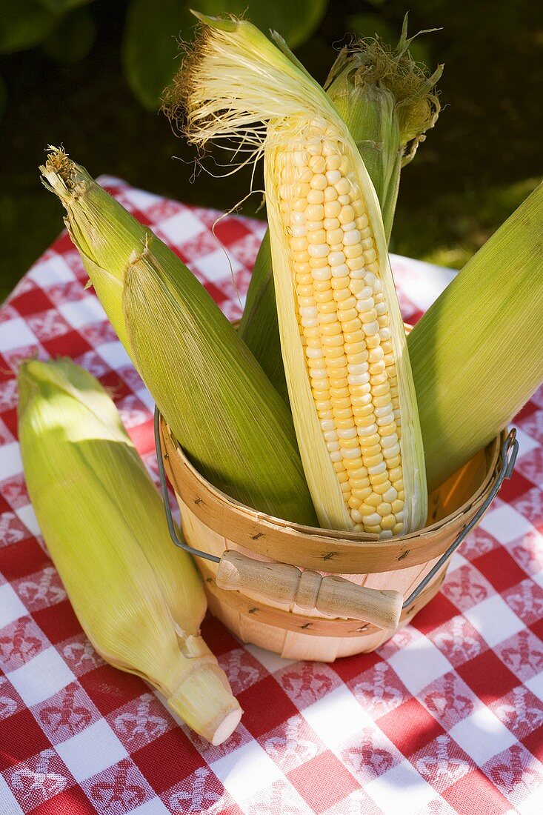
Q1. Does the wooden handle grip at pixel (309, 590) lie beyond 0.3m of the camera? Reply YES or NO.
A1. YES

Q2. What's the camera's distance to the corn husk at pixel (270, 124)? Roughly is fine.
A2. 0.52m

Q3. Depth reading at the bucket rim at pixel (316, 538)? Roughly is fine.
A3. 0.52m

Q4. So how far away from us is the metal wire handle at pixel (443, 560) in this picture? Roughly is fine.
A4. 0.56m

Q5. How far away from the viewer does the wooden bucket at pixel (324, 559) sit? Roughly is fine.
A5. 0.53m

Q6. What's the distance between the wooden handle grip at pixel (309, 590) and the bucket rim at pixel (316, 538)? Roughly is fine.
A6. 0.02m

